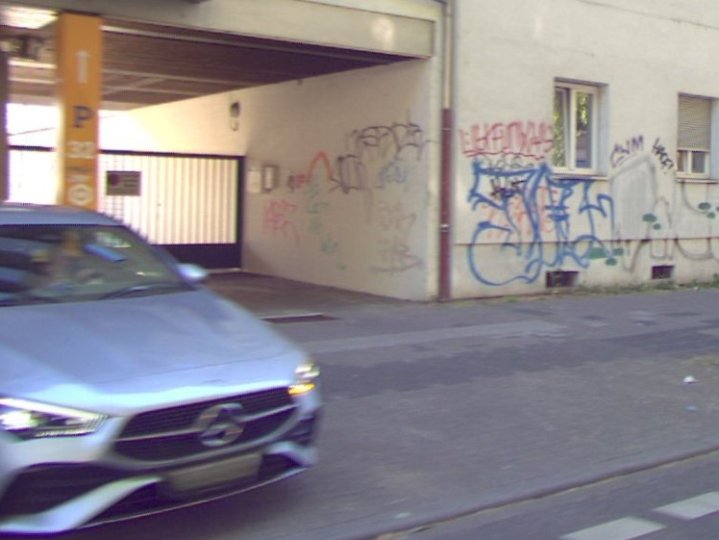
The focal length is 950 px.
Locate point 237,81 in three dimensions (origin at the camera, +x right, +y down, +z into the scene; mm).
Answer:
(-2045, -3143, 16828)

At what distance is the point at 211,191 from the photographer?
18.6m

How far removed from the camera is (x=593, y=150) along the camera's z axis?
46.8ft

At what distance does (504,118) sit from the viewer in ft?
42.8

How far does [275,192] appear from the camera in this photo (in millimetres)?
16391

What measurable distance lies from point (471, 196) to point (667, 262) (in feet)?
14.9

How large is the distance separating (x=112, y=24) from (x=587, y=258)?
23.9ft

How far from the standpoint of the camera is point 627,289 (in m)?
14.2

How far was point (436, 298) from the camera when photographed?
41.9ft

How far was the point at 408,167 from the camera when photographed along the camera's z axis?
1307 cm

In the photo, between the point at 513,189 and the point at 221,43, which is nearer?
the point at 221,43

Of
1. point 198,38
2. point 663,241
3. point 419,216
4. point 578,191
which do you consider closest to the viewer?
point 198,38

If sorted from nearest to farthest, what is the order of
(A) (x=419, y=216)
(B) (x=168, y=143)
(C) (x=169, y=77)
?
(A) (x=419, y=216) → (C) (x=169, y=77) → (B) (x=168, y=143)

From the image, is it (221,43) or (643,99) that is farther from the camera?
(643,99)

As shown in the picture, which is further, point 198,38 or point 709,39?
point 709,39

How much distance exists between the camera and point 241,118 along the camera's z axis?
1748 cm

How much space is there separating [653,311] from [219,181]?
30.4ft

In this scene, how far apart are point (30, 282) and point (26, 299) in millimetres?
1229

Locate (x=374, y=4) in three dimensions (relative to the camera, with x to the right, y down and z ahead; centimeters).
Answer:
(20, -324, 1205)

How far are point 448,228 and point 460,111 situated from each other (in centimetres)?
152

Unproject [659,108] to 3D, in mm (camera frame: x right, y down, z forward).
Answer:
(4811, -2485, 14696)

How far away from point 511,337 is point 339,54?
500cm

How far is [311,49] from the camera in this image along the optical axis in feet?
41.3
